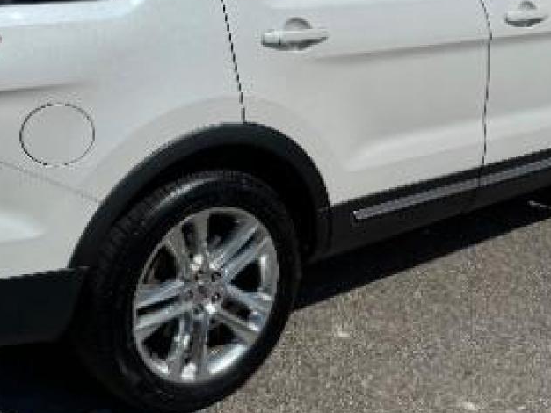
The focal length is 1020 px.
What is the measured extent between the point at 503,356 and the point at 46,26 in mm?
2020

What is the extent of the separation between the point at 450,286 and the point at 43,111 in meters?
2.17

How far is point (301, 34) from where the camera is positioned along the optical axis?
3215 millimetres

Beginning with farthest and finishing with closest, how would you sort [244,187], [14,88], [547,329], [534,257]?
[534,257], [547,329], [244,187], [14,88]

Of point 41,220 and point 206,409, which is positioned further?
point 206,409

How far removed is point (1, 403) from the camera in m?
3.36

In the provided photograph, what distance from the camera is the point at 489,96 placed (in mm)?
3977

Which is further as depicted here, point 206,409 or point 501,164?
point 501,164

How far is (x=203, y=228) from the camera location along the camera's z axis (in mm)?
3181

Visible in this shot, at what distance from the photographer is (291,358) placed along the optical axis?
12.1 feet

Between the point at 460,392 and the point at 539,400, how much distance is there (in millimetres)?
248

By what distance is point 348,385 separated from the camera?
3485 mm

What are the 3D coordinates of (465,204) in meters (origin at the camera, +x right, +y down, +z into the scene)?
(0.74, -0.01, 4.06)

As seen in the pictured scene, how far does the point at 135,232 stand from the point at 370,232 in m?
1.08

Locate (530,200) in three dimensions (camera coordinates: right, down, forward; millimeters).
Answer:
(1320, -35, 5387)

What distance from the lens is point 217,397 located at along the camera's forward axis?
334 centimetres

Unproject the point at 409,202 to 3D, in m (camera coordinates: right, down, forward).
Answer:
(0.49, -0.02, 3.80)

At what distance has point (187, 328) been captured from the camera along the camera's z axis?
3244mm

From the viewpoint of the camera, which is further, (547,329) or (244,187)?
(547,329)

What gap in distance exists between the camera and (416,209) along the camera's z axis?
12.6ft

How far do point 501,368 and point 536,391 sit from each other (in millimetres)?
182

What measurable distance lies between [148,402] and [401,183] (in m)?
1.23

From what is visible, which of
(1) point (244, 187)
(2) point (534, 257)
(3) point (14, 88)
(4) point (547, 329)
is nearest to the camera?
(3) point (14, 88)
